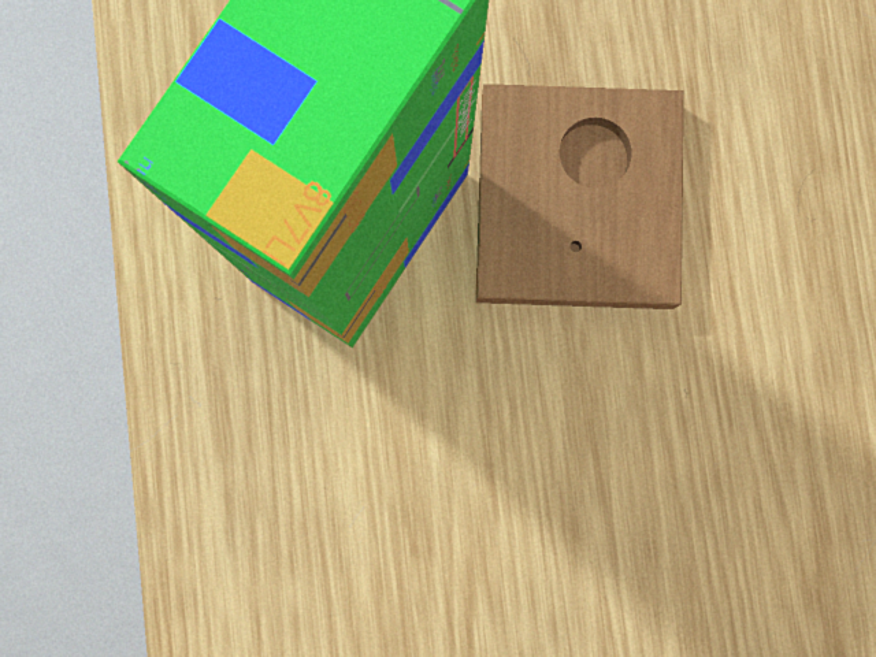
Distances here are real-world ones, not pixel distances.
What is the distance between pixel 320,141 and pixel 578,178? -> 19.1cm
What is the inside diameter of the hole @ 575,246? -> 0.4cm
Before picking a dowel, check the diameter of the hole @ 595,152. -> 2.6cm
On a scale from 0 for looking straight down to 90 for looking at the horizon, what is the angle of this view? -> 6 degrees
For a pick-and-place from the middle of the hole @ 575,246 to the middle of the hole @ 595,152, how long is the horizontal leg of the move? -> 3.5cm
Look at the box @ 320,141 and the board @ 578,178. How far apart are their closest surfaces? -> 0.4cm
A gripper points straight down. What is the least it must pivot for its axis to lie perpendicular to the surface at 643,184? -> 0 degrees
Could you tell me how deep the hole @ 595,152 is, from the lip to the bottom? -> 1.0cm
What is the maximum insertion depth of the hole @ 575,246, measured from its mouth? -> 0.7cm
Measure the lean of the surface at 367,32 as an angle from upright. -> 90 degrees
